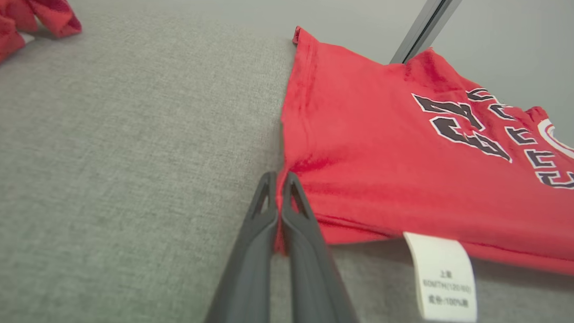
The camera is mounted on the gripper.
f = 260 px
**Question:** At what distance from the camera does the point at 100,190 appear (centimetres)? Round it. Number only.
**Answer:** 11

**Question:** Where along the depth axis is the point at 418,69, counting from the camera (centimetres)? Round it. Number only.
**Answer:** 29

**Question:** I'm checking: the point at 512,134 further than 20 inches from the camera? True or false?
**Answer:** false

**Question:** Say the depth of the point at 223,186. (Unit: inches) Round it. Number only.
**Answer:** 5

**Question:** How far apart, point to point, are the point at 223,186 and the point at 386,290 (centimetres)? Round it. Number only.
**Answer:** 9

